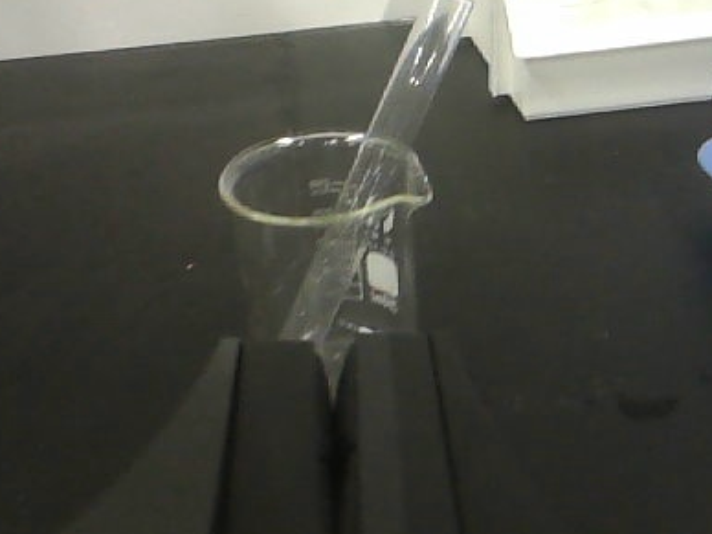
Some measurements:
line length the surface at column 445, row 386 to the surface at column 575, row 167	47.2 centimetres.
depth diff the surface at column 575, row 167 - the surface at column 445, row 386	44.9 centimetres.
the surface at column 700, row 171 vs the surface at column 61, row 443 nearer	The surface at column 61, row 443.
